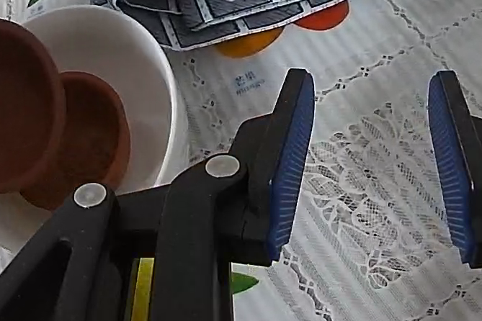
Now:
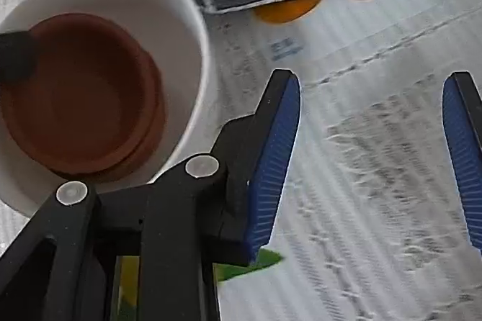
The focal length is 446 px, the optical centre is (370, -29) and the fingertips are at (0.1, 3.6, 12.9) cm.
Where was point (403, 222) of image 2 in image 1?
[368, 243]
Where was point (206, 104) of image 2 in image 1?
[178, 138]
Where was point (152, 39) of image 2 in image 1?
[118, 79]
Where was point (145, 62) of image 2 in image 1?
[116, 102]
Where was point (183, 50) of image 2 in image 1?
[149, 89]
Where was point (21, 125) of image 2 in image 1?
out of view
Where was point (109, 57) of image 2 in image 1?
[81, 97]
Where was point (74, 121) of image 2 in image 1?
[50, 161]
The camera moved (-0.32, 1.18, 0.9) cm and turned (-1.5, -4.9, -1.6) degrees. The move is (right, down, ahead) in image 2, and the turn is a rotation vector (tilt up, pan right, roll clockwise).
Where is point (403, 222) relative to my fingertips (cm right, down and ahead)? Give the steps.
Match in image 1: (368, 243)
Lens distortion: too large to triangulate
Depth: about 16.4 cm
Right of the camera: about 1.3 cm
Down from the camera: about 10.4 cm
From the fingertips = (right, down, depth) - fingertips = (1.3, 10.4, 16.4) - (0.1, 3.6, 12.9) = (1.2, 6.8, 3.5) cm
Between the fingers? no
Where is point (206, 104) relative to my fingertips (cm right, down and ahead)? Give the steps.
Match in image 1: (178, 138)
Lens distortion: too large to triangulate
Depth: about 14.4 cm
Right of the camera: about -5.8 cm
Down from the camera: about 4.7 cm
From the fingertips = (right, down, depth) - fingertips = (-5.8, 4.7, 14.4) - (0.1, 3.6, 12.9) = (-5.9, 1.1, 1.5) cm
Between the fingers? no
